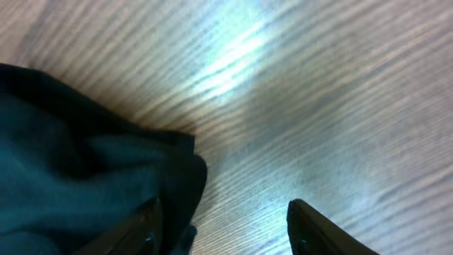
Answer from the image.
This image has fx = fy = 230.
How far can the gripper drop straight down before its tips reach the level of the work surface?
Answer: 10.1 cm
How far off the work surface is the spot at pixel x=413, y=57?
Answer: 0.0 cm
